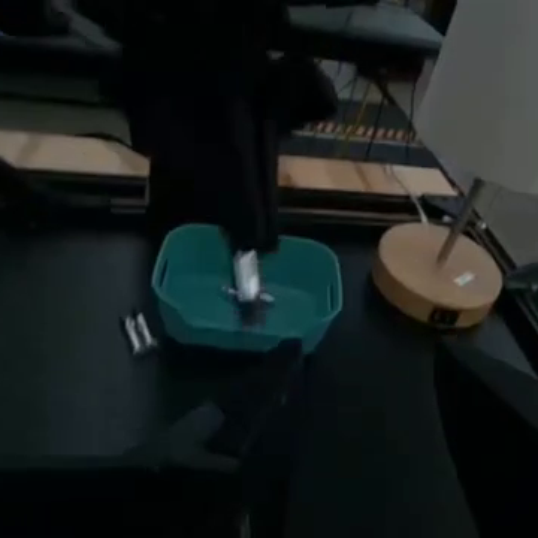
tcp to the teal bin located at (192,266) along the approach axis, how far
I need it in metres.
0.339
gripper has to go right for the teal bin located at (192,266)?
No.
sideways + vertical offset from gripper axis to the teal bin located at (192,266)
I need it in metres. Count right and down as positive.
(-0.132, 0.103)
